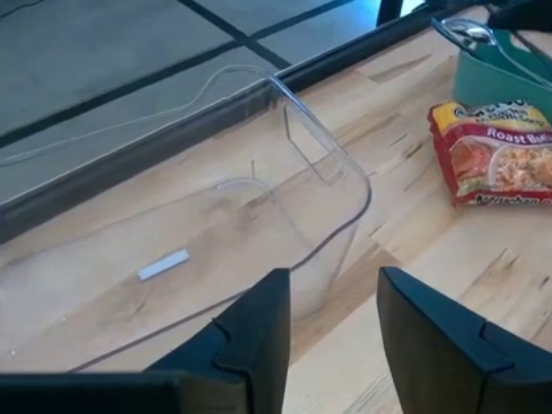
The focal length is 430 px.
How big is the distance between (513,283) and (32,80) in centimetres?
234.7

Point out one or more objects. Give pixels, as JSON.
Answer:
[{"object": "clear tub", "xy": [141, 235]}]

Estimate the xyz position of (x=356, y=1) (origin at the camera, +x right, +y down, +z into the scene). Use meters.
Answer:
(0.506, -1.273, 2.623)

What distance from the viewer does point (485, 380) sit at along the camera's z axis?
5.6 cm

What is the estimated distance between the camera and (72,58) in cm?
223.9

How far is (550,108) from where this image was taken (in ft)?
1.271

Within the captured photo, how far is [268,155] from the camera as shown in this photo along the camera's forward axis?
41.5 centimetres

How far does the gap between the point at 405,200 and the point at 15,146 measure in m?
1.868

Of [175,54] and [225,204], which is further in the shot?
[175,54]

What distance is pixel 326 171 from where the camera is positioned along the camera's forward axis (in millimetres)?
398

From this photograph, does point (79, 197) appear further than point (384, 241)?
Yes

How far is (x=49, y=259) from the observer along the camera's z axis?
0.342 meters

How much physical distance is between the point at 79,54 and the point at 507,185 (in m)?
2.389

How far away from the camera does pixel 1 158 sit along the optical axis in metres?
1.760

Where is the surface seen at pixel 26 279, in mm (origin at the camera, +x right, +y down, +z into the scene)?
(-188, 55, 330)

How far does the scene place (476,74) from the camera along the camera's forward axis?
1.396ft

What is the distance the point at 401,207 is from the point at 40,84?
2192mm

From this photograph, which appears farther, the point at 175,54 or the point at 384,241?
the point at 175,54
